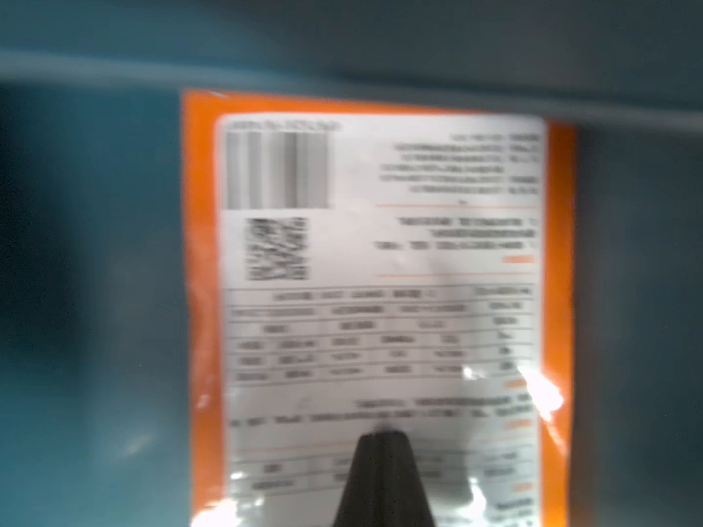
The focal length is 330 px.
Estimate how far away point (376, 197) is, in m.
0.09
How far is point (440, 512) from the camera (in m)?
0.09
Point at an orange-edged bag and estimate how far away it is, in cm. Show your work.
Pixel: (380, 226)
Endpoints: (190, 326), (572, 326)
Apparent size = 572 - 190 = 382 px
True size ≈ 10.4 cm
Depth = focal length * true size / apparent size = 330 * 10.4 / 382 = 9.0 cm
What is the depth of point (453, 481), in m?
0.09
